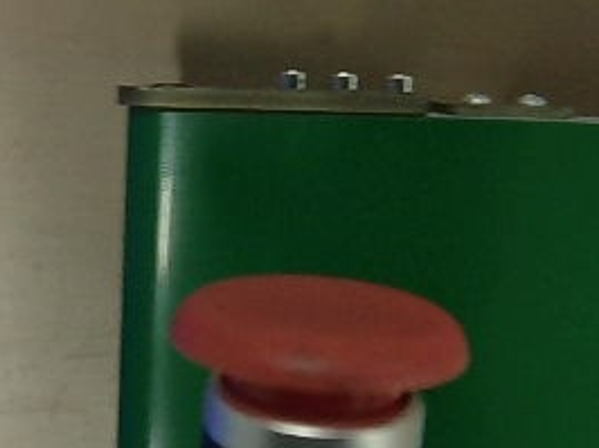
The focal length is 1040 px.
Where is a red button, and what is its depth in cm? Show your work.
Location: (309, 350)
Edge pixels: (179, 348), (467, 348)
Size in pixels = 467 - 179 = 288 px
Real size ≈ 3.9 cm
Distance from the camera = focal length · real size / size in pixels = 1040 · 3.9 / 288 = 14.1 cm
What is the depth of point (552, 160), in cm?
27.8
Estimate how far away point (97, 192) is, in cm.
34.9
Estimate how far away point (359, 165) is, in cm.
27.8
